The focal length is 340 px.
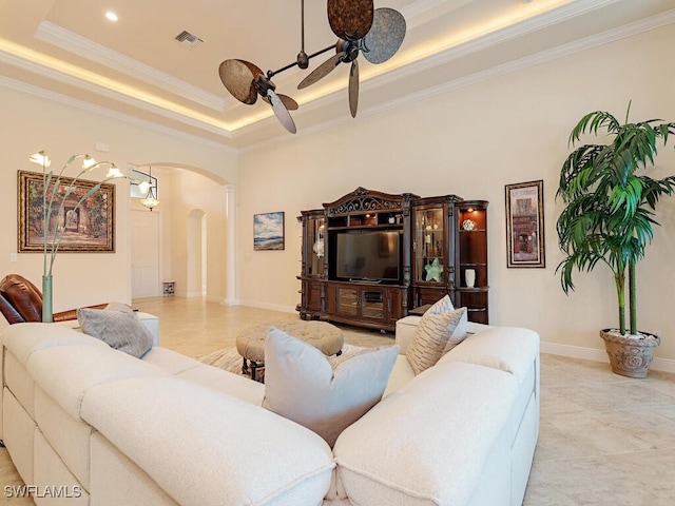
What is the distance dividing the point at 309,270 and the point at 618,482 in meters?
4.48

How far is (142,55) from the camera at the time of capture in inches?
179

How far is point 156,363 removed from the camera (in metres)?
2.20

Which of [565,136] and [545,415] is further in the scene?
[565,136]

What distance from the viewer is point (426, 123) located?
481cm

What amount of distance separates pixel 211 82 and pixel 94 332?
14.9ft

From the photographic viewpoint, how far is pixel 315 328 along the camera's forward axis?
3.20 meters

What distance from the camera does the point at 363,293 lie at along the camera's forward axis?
16.1 feet

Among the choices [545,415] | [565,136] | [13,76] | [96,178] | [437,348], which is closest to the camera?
[437,348]

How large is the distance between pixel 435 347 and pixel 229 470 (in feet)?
4.95

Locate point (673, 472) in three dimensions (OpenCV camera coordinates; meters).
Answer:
(1.80, 1.18, 1.81)

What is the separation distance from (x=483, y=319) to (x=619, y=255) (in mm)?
1588

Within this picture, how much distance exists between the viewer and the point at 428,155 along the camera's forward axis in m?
4.80

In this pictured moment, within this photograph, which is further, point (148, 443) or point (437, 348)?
point (437, 348)

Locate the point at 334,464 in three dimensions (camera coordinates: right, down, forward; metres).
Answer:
(-0.01, 0.50, 0.79)

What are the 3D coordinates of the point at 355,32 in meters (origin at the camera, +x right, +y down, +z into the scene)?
(0.11, -1.36, 2.08)

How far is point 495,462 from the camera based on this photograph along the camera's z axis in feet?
3.20

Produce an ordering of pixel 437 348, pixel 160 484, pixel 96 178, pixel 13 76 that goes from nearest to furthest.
pixel 160 484, pixel 437 348, pixel 13 76, pixel 96 178

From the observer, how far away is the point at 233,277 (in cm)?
753

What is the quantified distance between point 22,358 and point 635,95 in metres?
5.26

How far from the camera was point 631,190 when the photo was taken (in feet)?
9.16

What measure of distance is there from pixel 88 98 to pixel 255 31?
295cm

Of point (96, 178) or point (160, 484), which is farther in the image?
point (96, 178)
